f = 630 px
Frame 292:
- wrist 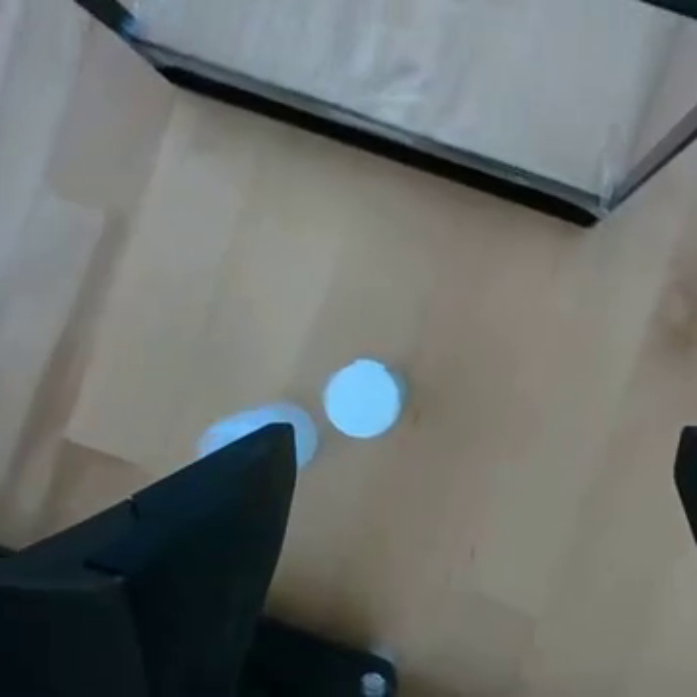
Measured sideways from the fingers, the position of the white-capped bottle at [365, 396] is 0.03 m left.
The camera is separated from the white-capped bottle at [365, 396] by 0.22 m.
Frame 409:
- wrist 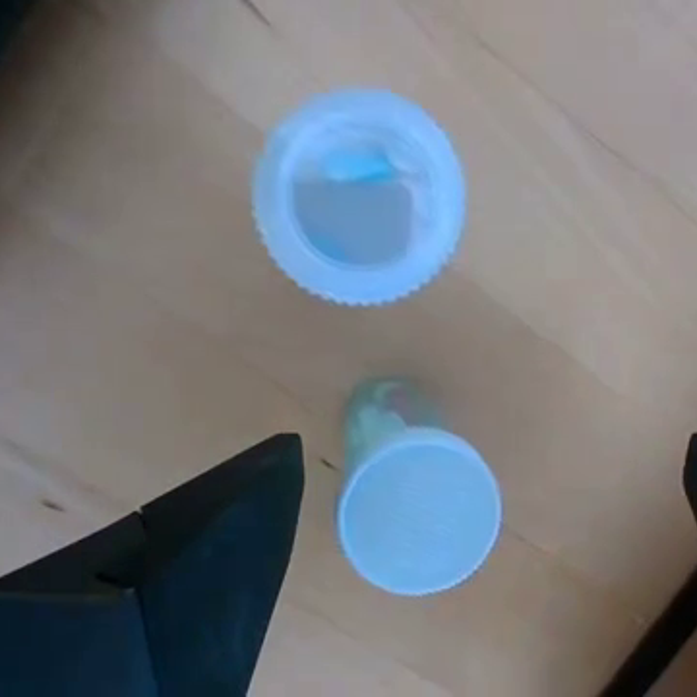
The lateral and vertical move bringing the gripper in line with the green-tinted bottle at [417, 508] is 0.01 m left and 0.00 m down.
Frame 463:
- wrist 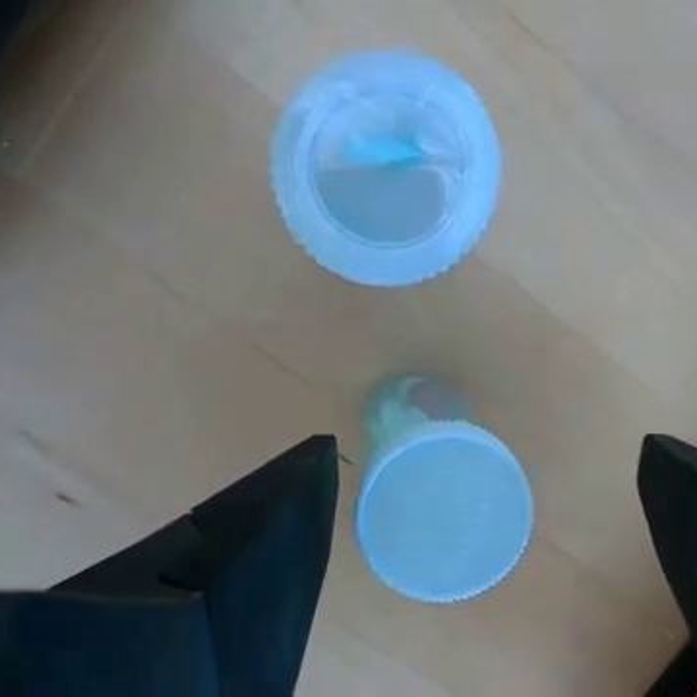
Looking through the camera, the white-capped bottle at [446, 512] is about 0.09 m away.
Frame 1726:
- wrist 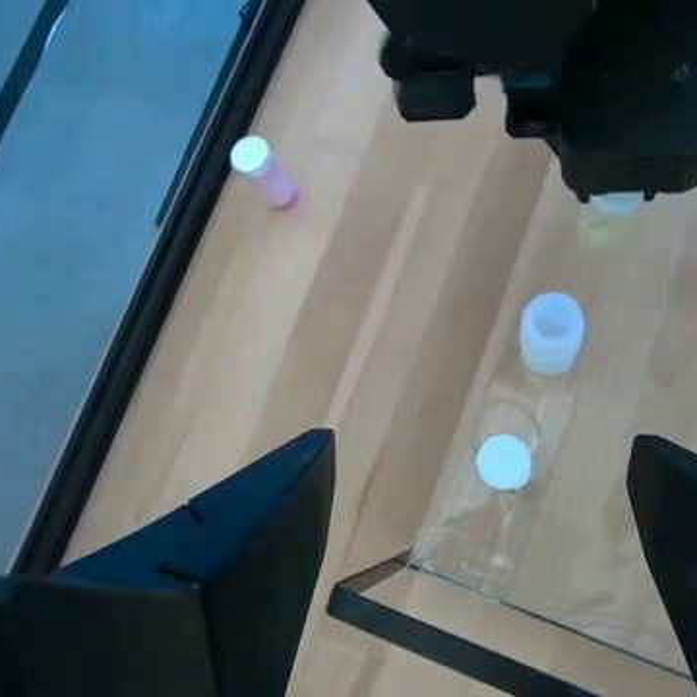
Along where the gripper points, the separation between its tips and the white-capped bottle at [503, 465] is 0.17 m.
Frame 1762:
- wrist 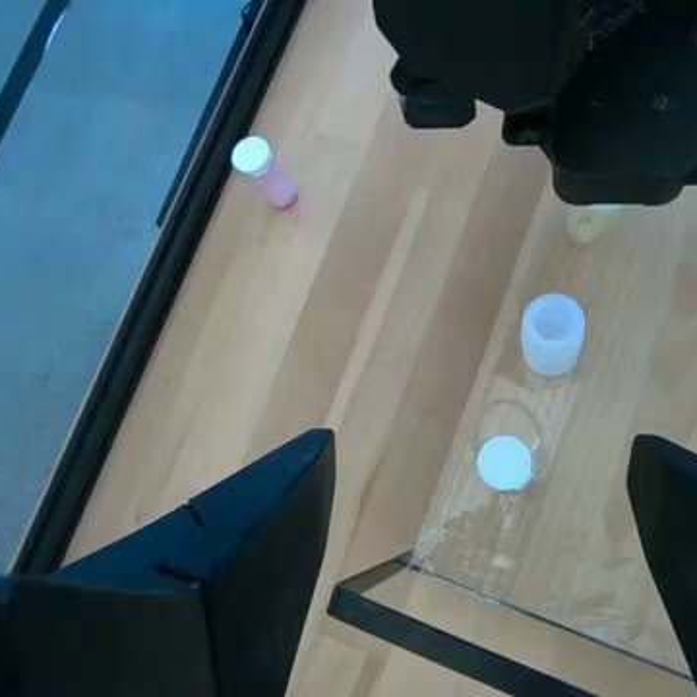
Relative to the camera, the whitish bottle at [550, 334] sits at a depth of 0.32 m.
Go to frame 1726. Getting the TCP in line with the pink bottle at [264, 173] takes 0.12 m left and 0.03 m up.
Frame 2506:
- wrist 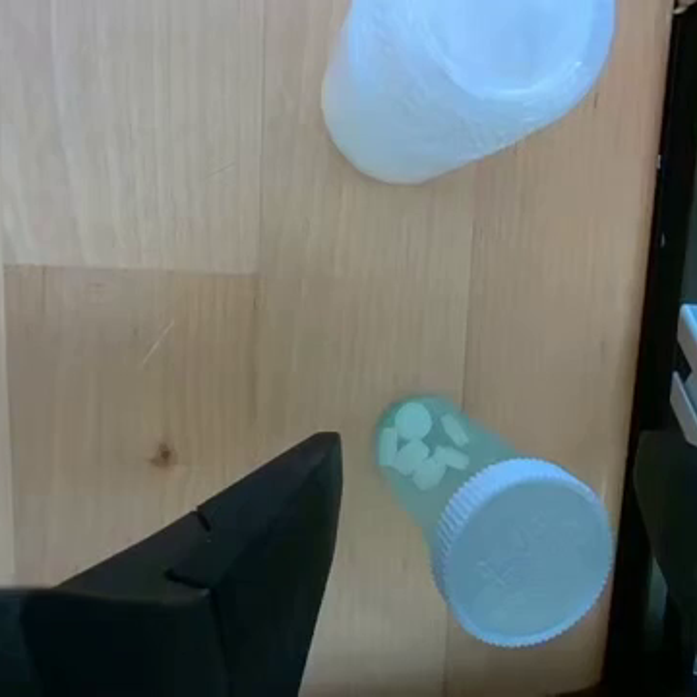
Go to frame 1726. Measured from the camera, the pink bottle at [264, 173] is 0.43 m away.
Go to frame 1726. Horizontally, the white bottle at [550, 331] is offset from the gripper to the right.
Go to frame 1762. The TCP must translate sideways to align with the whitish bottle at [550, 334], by 0.05 m right.
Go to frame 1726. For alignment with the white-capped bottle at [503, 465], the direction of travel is right.
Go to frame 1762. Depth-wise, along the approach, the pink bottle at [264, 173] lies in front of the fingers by 0.35 m.
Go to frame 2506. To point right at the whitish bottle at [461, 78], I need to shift 0.01 m left and 0.06 m up.
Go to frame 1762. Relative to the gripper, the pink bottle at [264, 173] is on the left.
